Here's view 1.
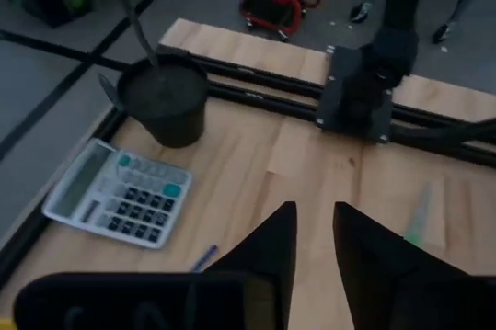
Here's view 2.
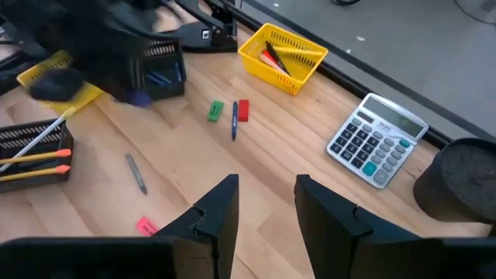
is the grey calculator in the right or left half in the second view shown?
right
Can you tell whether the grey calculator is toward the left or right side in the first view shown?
left
